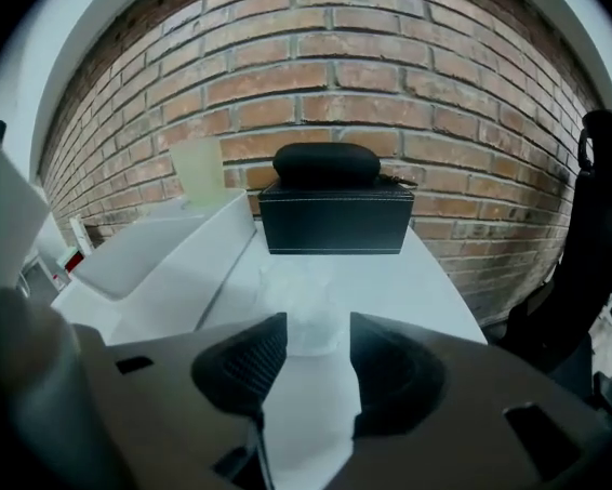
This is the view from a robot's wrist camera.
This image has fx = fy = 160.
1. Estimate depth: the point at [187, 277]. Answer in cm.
14.5 cm
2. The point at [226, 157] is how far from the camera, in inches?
11.3 in
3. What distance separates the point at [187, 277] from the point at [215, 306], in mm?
54 mm
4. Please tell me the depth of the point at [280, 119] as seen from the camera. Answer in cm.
23.9 cm
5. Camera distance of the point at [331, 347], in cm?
13.4 cm
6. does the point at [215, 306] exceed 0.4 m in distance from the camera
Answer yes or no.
No
